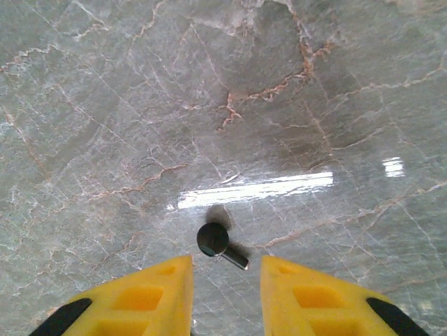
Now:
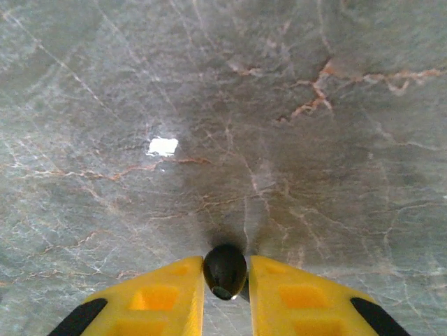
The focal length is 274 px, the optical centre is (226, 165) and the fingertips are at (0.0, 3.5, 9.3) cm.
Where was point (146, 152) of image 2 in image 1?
[153, 166]
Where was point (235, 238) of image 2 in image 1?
[219, 217]
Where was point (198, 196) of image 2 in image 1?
[189, 190]
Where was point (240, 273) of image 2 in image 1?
[221, 239]
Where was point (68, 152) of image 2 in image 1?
[111, 177]
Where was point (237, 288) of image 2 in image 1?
[220, 249]
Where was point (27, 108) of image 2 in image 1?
[87, 155]
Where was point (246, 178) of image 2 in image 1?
[213, 170]
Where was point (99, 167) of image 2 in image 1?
[129, 183]
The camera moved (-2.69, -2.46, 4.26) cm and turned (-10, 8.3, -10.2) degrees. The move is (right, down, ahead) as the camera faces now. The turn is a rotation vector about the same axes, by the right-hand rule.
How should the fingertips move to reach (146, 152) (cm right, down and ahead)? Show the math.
Match in image 1: (153, 166)
Lens distortion: small
With the camera's turn undone = (153, 166) rotated by (10, -8.3, 10.2) degrees = (112, 99)
Disparity in y = 99 − 152 = -53 px
Pixels from centre = 99 − 165 = -66 px
Depth = (focal length × move down − pixels from centre × move ahead) / disparity = (274 × (-2.46) − (-66) × 4.26) / (-53) = (-674.04 − (-281.16)) / (-53) = -392.88 / (-53) = 7.4 cm
Right of the camera = (x − centre x) × depth / focal length = (146 − 226) × 7.4 / 274 = -2.2 cm
Down from the camera = (y − centre y) × depth / focal length = (152 − 165) × 7.4 / 274 = -0.4 cm
From the fingertips = (right, down, depth) − fingertips = (-2.2, -0.4, 7.4) − (0.0, 3.5, 9.3) = (-2.2, -3.9, -1.9) cm
Between the fingers? no
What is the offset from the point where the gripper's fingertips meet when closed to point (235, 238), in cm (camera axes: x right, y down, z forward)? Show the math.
Match in image 1: (219, 217)
Lens distortion: small
With the camera's turn undone = (219, 217) rotated by (10, -8.3, 10.2) degrees = (175, 164)
Disparity in y = 164 − 238 = -74 px
Pixels from centre = 164 − 165 = -1 px
Depth = (focal length × move down − pixels from centre × move ahead) / disparity = (274 × (-2.46) − (-1) × 4.26) / (-74) = (-674.04 − (-4.26)) / (-74) = -669.78 / (-74) = 9.1 cm
Right of the camera = (x − centre x) × depth / focal length = (235 − 226) × 9.1 / 274 = 0.3 cm
Down from the camera = (y − centre y) × depth / focal length = (238 − 165) × 9.1 / 274 = 2.4 cm
From the fingertips = (right, down, depth) − fingertips = (0.3, 2.4, 9.1) − (0.0, 3.5, 9.3) = (0.3, -1.1, -0.2) cm
Between the fingers? maybe
